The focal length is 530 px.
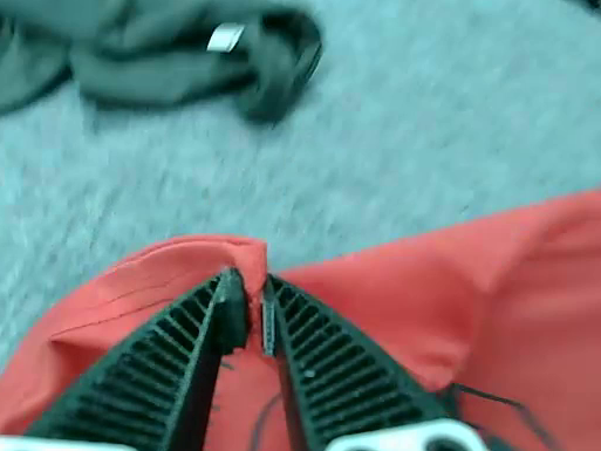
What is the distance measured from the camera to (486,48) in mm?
367

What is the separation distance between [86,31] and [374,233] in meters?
0.204

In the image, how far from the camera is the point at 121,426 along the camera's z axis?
0.275 ft

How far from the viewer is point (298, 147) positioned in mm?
316

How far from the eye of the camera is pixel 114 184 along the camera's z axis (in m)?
0.290

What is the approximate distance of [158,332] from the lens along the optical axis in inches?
4.10

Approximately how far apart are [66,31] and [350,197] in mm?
191

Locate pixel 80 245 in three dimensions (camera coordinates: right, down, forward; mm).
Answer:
(-116, 11, 276)

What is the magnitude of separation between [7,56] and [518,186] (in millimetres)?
312

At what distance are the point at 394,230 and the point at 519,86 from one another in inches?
5.56

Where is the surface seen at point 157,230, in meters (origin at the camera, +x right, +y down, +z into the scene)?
(-0.078, 0.003, 0.287)

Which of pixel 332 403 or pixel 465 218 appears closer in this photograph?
pixel 332 403

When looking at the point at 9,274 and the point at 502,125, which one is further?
the point at 502,125

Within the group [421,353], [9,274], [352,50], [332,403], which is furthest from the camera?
[352,50]

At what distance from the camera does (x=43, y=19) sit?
11.64 inches

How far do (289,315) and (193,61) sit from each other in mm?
233

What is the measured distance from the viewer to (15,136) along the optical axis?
0.286 meters

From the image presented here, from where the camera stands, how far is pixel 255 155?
1.017 feet

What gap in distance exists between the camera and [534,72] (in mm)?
368

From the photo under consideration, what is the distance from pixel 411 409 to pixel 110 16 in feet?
0.954

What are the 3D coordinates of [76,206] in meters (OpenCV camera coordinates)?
(-0.121, -0.010, 0.282)

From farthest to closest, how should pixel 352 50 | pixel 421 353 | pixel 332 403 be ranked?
pixel 352 50 → pixel 421 353 → pixel 332 403

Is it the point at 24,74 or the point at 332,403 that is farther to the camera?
the point at 24,74
